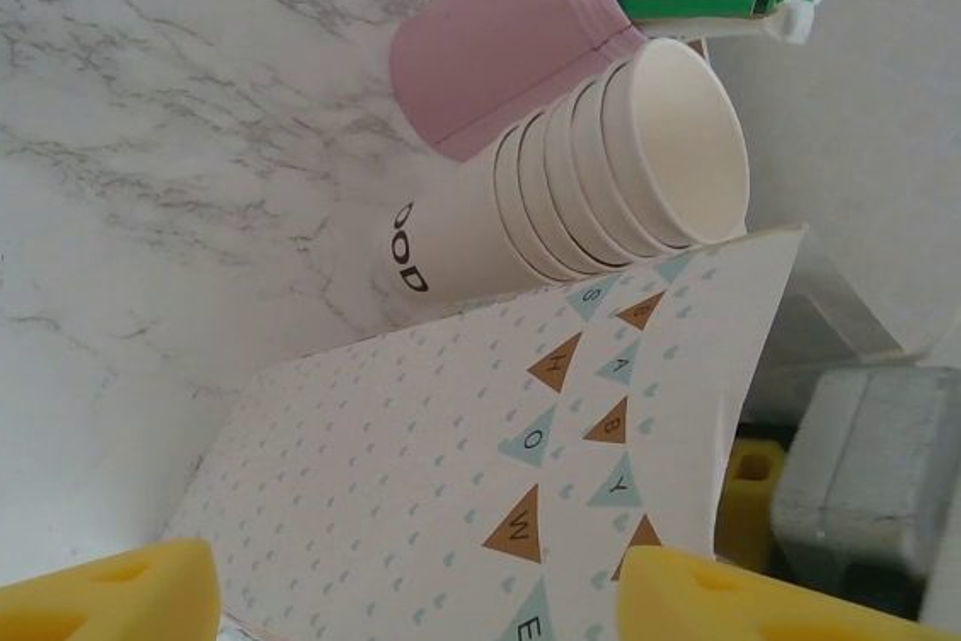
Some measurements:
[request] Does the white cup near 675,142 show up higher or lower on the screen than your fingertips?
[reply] The white cup near 675,142 is higher in the 2D image.
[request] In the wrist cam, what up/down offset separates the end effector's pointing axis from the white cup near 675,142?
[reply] Offset is 23 mm up.
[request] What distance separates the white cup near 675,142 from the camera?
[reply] It's about 268 mm away.
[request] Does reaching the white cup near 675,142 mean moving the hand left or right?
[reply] For the white cup near 675,142, it's right.
